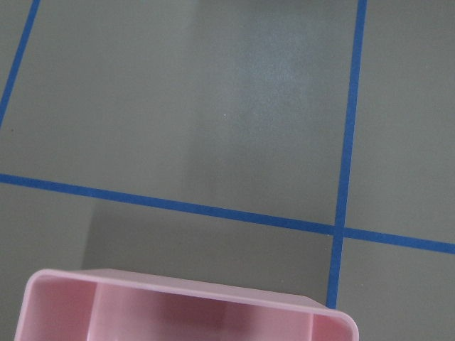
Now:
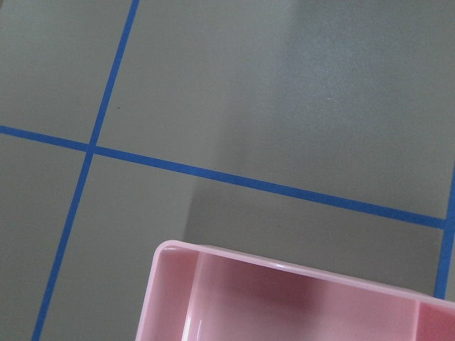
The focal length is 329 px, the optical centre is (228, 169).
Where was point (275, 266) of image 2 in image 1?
[151, 289]
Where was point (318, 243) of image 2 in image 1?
[218, 258]
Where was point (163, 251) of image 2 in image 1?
[35, 281]
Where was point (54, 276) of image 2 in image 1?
out of view
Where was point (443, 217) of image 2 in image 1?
[332, 223]
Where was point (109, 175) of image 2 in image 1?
[1, 202]
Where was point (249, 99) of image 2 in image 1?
[147, 117]
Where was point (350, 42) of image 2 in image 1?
[242, 58]
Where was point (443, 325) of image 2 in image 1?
[328, 330]
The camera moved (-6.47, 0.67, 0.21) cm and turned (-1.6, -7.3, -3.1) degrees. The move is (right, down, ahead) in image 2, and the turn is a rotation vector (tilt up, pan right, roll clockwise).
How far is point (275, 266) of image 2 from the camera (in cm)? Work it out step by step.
Same point in image 1: (151, 289)
Lens distortion: small
Without the rotation = (151, 289) rotated by (1.6, 7.3, 3.1) degrees = (189, 273)
Shift in x = 189 - 275 = -86 px
Pixels from centre = 189 - 228 = -39 px
Depth = (focal length · move right - pixels from centre · move ahead) / shift = (329 · (-6.47) - (-39) · 0.21) / (-86) = (-2128.63 - (-8.19)) / (-86) = -2120.44 / (-86) = 24.7 cm
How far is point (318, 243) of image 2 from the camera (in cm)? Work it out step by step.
Same point in image 1: (218, 258)
Lens distortion: small
Without the rotation = (218, 258) rotated by (1.6, 7.3, 3.1) degrees = (255, 249)
Shift in x = 255 - 318 = -63 px
Pixels from centre = 255 - 228 = 27 px
Depth = (focal length · move right - pixels from centre · move ahead) / shift = (329 · (-6.47) - 27 · 0.21) / (-63) = (-2128.63 - 5.67) / (-63) = -2134.3 / (-63) = 33.9 cm
